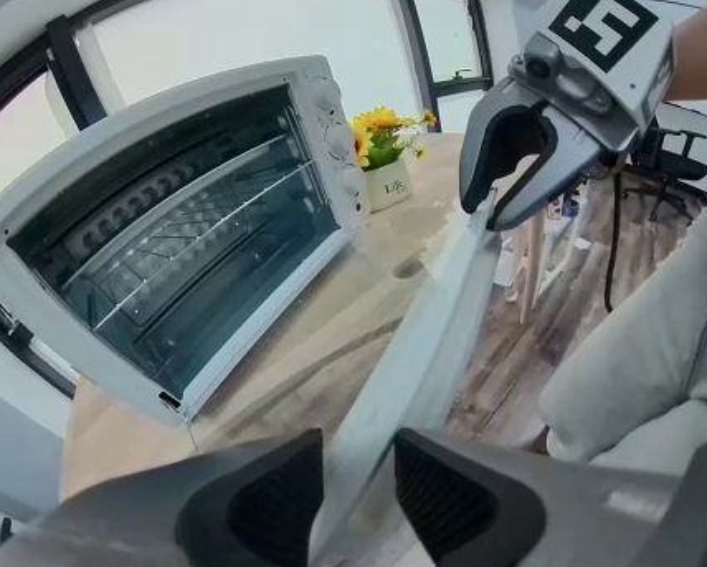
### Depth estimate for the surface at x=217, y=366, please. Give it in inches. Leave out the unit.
9.6

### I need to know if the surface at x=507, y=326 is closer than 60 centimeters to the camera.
No

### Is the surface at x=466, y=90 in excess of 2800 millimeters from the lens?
No

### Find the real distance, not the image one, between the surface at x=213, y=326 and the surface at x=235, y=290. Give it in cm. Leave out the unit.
8.6

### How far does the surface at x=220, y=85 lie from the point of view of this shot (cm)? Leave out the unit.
18.7

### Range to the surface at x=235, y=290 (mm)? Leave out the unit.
388

